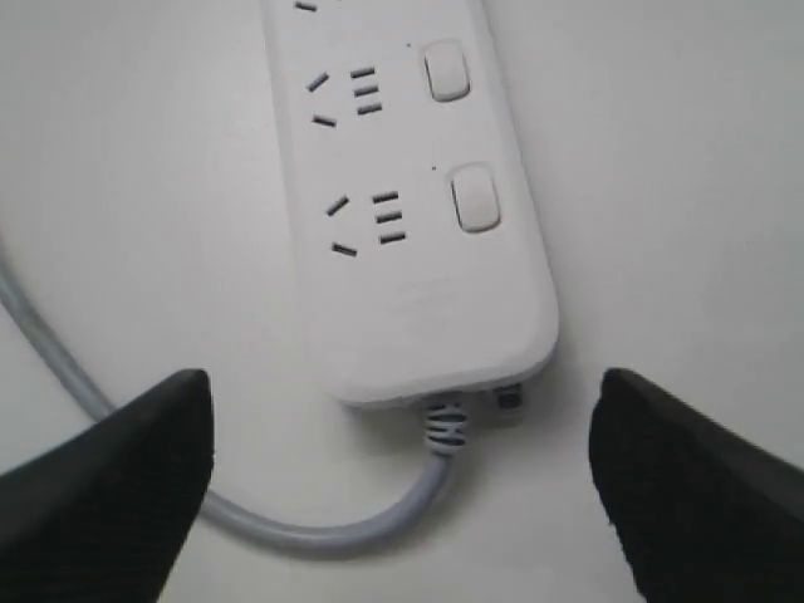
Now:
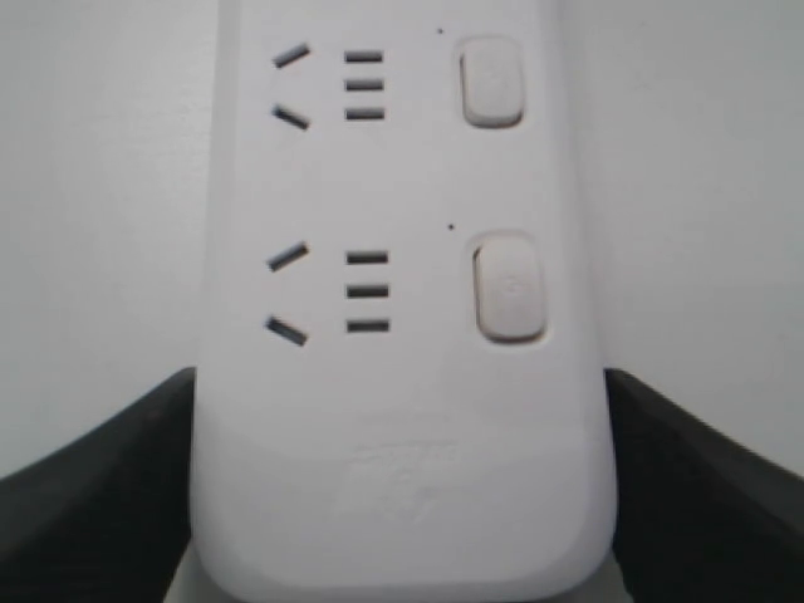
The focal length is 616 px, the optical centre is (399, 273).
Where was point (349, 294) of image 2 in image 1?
[378, 221]
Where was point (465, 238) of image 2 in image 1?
[444, 173]
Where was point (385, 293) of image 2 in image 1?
[399, 216]
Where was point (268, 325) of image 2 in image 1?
[332, 249]
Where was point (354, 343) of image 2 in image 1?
[386, 249]
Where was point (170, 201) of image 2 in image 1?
[260, 191]
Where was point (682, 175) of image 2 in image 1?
[612, 105]
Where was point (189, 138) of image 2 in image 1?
[264, 148]
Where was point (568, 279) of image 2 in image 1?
[512, 186]
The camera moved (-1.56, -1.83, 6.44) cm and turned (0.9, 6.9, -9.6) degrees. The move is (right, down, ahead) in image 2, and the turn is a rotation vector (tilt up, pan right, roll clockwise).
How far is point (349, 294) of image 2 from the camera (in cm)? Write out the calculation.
Same point in image 1: (378, 221)
Lens distortion: small
Corrected for the turn = (378, 221) rotated by (-0.9, -6.9, 9.6) degrees = (312, 221)
Parallax in y = 221 - 294 = -73 px
Pixels from centre = 221 - 273 = -52 px
Depth = (focal length · move down - pixels from centre · move ahead) / parallax = (616 · (-1.83) - (-52) · 6.44) / (-73) = (-1127.28 - (-334.88)) / (-73) = -792.4 / (-73) = 10.9 cm
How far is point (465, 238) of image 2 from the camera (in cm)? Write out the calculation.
Same point in image 1: (444, 173)
Lens distortion: small
Corrected for the turn = (444, 173) rotated by (-0.9, -6.9, 9.6) degrees = (385, 186)
Parallax in x = 385 - 465 = -80 px
Pixels from centre = 385 - 399 = -14 px
Depth = (focal length · move right - pixels from centre · move ahead) / parallax = (616 · (-1.56) - (-14) · 6.44) / (-80) = (-960.96 - (-90.16)) / (-80) = -870.8 / (-80) = 10.9 cm
